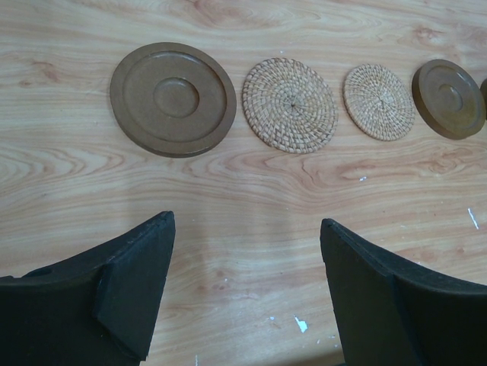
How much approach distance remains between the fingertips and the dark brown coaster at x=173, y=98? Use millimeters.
148 mm
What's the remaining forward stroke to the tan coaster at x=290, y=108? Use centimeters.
17.3 cm
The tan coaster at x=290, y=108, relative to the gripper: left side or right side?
right
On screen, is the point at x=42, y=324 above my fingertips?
no
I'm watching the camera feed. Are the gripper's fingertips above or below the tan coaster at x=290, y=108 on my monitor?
below
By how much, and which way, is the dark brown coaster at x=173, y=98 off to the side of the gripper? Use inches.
left 2.8 in
